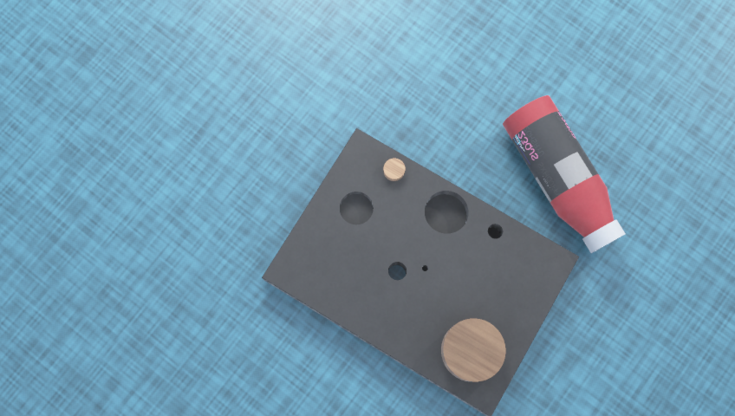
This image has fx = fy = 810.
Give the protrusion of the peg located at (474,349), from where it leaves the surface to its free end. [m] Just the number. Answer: 0.017
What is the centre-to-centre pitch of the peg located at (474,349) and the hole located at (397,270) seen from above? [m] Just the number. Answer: 0.083
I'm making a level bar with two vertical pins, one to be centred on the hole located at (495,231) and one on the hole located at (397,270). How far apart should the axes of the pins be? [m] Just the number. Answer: 0.083
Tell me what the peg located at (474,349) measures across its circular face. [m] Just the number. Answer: 0.046
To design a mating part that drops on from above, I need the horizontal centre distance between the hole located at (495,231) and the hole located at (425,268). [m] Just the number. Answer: 0.063
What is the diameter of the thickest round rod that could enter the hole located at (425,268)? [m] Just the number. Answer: 0.005
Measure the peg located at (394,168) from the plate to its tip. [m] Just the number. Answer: 0.006
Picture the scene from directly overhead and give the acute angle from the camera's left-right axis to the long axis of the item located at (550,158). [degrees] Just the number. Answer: 61
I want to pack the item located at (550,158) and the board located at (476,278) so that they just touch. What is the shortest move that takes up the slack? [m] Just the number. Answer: 0.009
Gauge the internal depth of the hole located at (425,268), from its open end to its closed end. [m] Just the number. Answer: 0.006
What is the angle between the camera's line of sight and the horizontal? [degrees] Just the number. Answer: 78
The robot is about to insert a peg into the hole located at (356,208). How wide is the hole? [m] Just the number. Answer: 0.027
